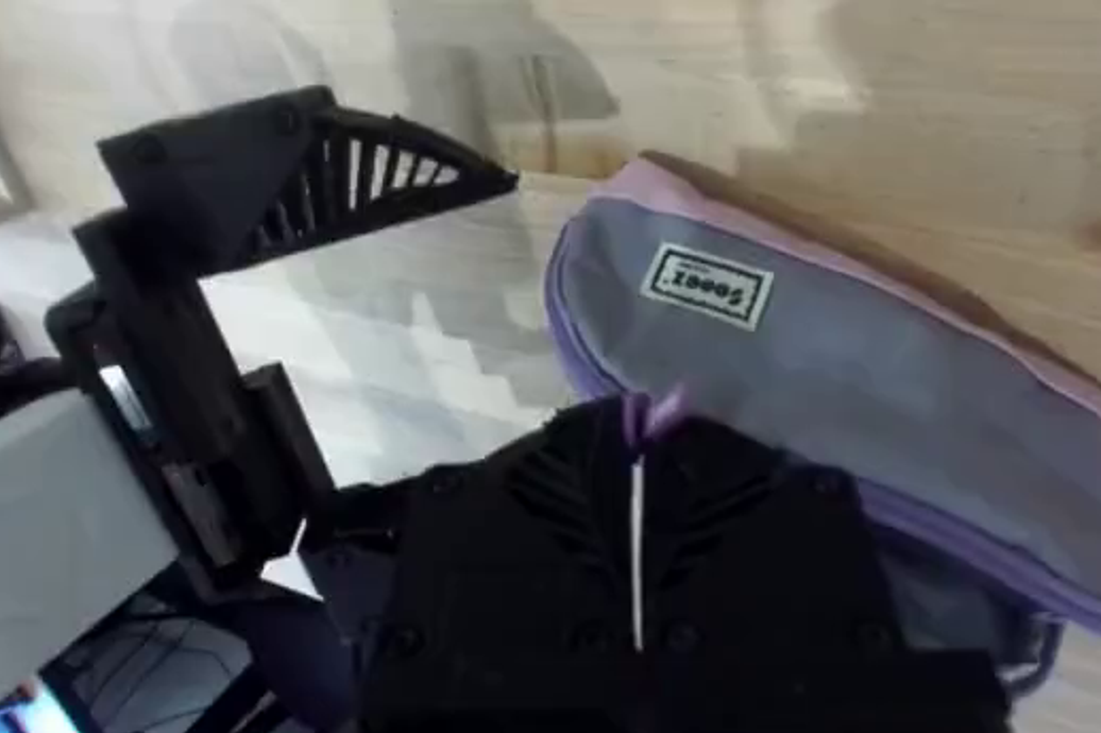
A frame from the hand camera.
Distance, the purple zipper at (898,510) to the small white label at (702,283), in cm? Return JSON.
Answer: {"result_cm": 9.1}
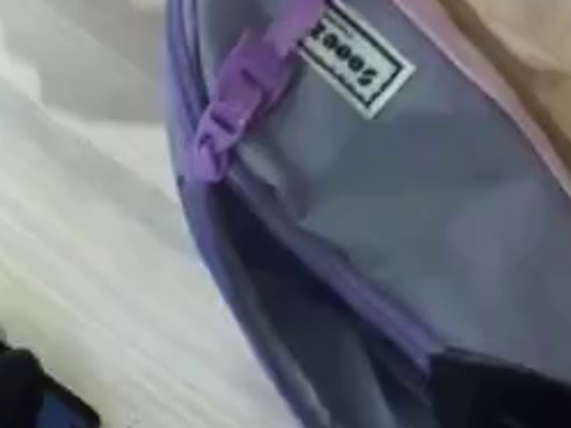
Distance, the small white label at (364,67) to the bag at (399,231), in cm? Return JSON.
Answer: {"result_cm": 4.7}
